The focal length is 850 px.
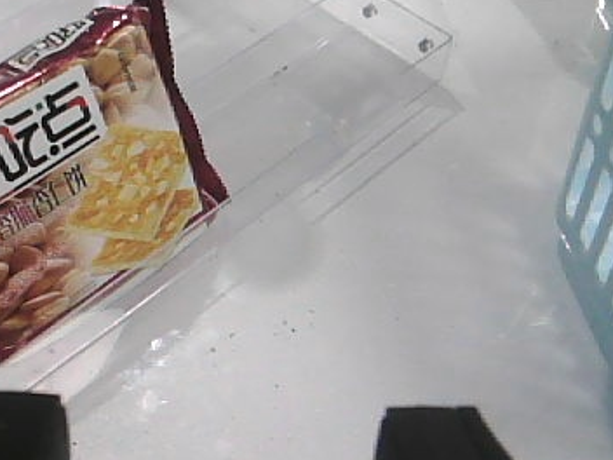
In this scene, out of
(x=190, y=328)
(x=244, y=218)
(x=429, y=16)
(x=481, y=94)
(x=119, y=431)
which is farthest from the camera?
(x=429, y=16)

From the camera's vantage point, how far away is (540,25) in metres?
0.567

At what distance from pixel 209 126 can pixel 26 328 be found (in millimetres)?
179

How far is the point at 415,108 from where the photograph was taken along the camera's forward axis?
1.696 ft

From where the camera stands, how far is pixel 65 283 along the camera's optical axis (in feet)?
1.248

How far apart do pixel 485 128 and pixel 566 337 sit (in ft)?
0.464

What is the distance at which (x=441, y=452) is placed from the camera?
10.3cm

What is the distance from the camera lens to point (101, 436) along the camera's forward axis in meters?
0.378

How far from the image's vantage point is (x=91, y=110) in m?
0.358

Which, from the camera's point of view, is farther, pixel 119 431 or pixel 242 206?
pixel 242 206

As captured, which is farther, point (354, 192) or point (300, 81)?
point (300, 81)

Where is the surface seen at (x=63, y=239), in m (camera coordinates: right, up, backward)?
(-0.107, -0.004, -0.371)

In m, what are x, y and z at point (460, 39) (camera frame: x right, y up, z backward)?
(0.097, 0.120, -0.557)

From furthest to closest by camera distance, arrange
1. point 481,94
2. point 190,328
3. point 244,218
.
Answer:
point 481,94
point 244,218
point 190,328

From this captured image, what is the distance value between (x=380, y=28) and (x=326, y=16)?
3.6cm

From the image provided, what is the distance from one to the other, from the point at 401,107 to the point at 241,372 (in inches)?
7.92

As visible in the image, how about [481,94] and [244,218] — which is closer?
[244,218]

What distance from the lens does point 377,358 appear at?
1.350 ft

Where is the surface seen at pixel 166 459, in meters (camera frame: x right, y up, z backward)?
(-0.062, -0.102, -0.373)

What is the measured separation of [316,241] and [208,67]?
149 millimetres

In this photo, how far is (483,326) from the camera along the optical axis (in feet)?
1.397

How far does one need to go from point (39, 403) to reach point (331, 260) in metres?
0.341

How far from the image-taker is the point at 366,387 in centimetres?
40.2
